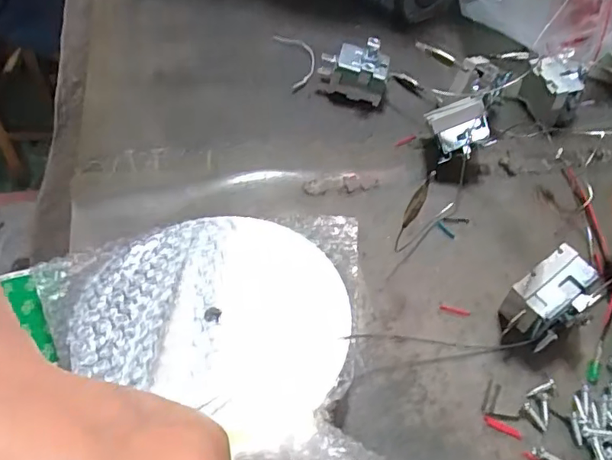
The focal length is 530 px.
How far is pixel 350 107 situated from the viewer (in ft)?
1.173

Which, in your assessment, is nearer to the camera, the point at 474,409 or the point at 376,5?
the point at 474,409

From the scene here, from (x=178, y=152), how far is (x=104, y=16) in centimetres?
16.7

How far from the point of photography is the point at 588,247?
28.9cm

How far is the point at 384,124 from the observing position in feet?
1.147

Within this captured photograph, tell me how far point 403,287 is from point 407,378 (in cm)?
4.9

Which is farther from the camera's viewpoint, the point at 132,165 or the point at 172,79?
the point at 172,79

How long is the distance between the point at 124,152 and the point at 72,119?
0.069 m

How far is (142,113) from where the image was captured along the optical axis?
33.7 centimetres

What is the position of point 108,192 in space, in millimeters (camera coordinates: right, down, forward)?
(-106, -20, 288)

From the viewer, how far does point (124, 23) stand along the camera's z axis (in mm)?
399

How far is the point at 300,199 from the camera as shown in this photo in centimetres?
30.0

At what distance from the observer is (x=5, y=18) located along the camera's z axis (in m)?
0.784

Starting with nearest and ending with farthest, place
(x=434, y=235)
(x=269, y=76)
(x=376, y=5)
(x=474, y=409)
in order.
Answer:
(x=474, y=409) < (x=434, y=235) < (x=269, y=76) < (x=376, y=5)

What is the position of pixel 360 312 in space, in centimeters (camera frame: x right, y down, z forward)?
(2.7, 4.1, 26.3)

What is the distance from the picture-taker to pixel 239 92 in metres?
0.354

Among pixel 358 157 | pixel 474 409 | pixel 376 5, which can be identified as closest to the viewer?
pixel 474 409

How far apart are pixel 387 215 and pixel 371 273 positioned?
0.133 feet

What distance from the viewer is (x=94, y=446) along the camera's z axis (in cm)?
11.6

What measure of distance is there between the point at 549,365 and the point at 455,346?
0.044m

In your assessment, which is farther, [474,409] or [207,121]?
[207,121]

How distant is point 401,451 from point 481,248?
121 millimetres

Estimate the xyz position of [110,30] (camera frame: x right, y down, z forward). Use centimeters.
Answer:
(-14.5, -14.8, 39.7)
